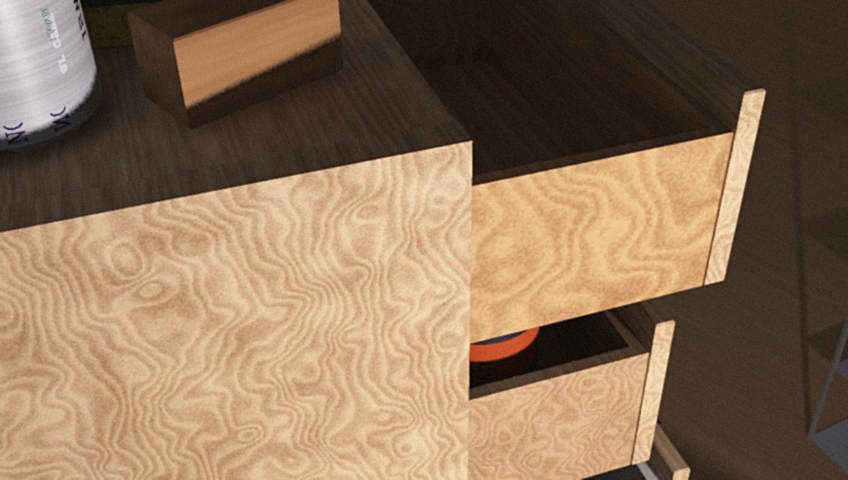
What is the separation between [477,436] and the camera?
21.13 inches

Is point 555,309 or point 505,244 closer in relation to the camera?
point 505,244

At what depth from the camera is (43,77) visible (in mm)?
365

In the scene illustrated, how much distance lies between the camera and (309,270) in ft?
1.287

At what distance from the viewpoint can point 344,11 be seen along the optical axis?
0.486 m

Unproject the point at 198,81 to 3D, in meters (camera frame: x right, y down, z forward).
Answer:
(-0.091, -0.064, 0.384)

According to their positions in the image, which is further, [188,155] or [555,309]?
[555,309]

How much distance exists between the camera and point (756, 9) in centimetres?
377.6

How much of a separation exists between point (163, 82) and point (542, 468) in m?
0.326

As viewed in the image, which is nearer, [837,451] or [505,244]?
[505,244]

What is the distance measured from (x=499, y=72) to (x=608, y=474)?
313mm

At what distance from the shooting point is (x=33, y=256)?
34.7 cm

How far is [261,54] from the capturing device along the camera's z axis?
39.9 centimetres

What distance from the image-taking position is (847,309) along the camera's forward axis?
2348 mm

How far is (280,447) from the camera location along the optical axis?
1.468 ft

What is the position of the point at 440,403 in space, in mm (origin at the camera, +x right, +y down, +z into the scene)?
(8, 80, 466)

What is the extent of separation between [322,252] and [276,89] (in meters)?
0.078

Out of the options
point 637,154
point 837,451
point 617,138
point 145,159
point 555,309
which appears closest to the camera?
point 145,159

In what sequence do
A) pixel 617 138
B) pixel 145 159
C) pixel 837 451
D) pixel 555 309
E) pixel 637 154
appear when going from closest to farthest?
pixel 145 159 → pixel 637 154 → pixel 555 309 → pixel 617 138 → pixel 837 451

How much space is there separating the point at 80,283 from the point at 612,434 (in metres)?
0.343

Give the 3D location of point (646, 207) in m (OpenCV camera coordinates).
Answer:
(0.111, -0.016, 0.476)

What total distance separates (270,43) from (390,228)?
93 millimetres

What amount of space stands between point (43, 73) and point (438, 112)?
157 mm
